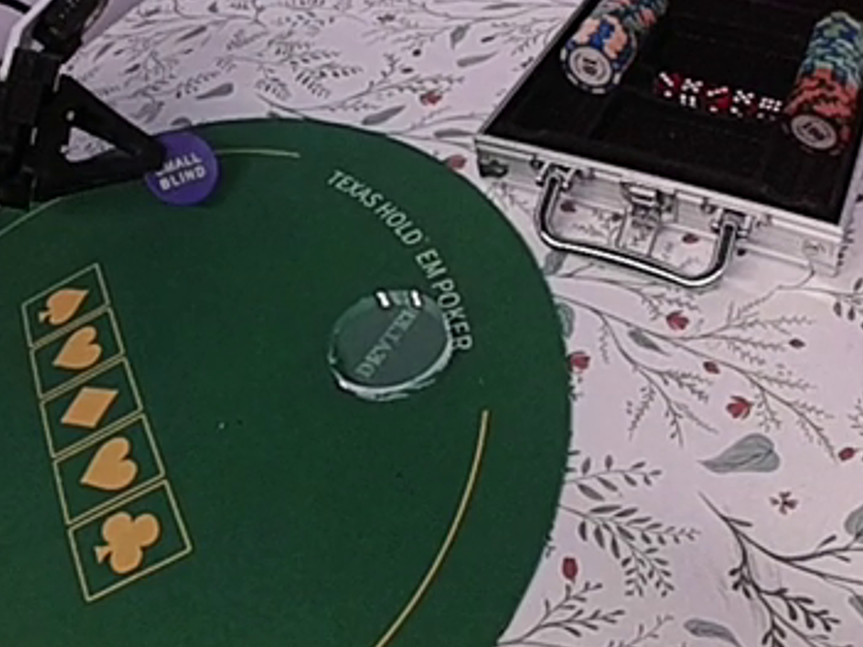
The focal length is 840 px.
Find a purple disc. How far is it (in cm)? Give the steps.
Location: (185, 178)
Opposite edges: (174, 203), (195, 137)
Span in pixels = √((195 − 174)² + (203 − 137)²) = 69 px
Actual span ≈ 4.2 cm
Depth = focal length × actual span ÷ span in pixels = 840 × 4.2 ÷ 69 = 51.1 cm
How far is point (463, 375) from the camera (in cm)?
38.5
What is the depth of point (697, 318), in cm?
37.4
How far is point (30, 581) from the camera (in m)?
0.369
